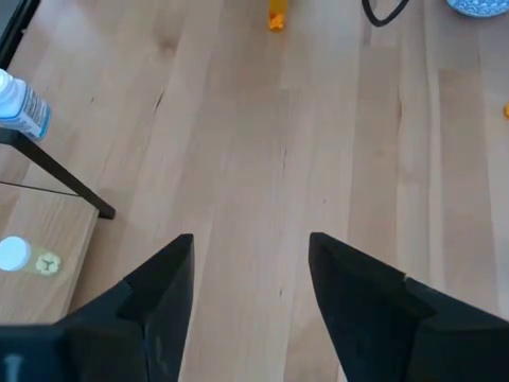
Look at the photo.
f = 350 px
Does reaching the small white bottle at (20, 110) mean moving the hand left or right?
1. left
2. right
1
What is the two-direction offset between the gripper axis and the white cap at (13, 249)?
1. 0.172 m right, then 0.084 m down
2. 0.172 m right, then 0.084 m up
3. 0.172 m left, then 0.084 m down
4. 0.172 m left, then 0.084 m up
3
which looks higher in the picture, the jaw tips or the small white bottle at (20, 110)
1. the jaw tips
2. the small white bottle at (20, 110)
2
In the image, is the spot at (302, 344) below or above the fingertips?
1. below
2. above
1
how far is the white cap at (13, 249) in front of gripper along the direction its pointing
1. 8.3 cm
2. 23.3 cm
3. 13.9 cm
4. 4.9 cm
3
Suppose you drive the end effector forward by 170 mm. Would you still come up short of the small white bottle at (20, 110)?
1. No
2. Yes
2
